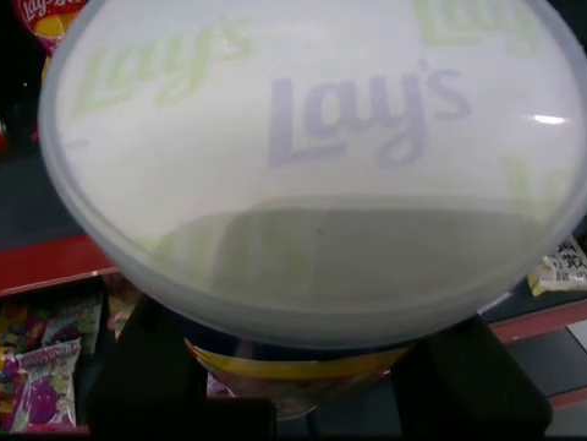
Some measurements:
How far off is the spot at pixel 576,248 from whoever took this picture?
32 in

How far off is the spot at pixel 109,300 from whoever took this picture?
29 in

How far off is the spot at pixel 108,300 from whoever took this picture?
29 in

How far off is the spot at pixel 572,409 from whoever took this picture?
46 in

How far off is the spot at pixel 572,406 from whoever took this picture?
46 in

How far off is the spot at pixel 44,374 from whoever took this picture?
24 in

